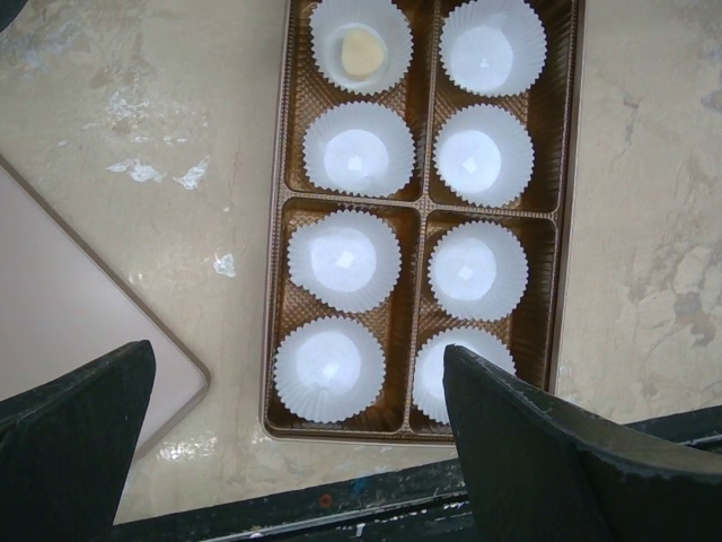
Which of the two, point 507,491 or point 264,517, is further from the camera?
point 264,517

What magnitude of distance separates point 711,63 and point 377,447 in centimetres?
40.8

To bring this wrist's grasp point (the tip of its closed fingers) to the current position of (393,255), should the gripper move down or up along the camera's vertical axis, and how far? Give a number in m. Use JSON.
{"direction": "up", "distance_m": 0.036}

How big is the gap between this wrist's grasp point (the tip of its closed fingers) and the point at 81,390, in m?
0.063

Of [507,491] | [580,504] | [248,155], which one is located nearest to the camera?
[580,504]

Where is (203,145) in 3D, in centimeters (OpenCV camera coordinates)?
(-11.7, -9.3, 35.2)

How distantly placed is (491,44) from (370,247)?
6.85 inches

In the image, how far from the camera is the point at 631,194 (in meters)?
0.407

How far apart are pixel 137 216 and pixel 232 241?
0.238 ft

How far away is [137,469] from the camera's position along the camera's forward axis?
0.352 meters

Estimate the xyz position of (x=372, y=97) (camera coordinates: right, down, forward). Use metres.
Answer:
(0.008, -0.123, 0.349)

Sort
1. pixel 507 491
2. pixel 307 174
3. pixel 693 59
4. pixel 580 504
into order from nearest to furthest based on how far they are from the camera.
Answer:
pixel 580 504 → pixel 507 491 → pixel 307 174 → pixel 693 59

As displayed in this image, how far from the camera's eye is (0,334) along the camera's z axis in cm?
33.2

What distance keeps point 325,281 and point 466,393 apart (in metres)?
0.224

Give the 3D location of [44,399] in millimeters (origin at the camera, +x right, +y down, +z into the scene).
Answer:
(-62, 25, 90)

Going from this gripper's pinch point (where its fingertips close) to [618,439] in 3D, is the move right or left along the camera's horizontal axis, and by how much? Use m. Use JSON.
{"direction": "right", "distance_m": 0.061}

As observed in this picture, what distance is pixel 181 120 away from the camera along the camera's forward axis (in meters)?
0.349

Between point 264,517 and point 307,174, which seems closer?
point 307,174

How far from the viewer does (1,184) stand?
12.95 inches

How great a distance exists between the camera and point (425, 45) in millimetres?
343

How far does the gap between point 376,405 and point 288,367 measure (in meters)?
0.068

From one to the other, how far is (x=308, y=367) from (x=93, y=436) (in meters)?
0.247

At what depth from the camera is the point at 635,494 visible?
62 millimetres

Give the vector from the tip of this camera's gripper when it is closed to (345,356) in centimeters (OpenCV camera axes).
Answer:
(0.8, 3.6, 20.4)

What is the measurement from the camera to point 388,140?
34.8cm

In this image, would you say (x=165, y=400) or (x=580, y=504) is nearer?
(x=580, y=504)

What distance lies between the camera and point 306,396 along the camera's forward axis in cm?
34.1
